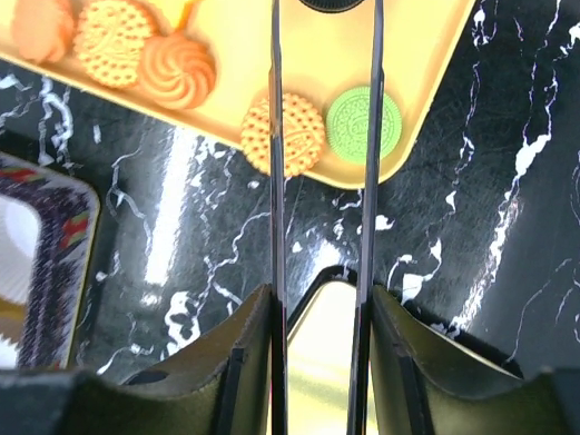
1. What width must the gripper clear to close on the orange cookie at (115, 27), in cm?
About 3.6 cm
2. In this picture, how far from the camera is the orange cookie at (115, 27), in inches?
About 9.3 in
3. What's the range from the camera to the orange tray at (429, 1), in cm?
About 23.9 cm
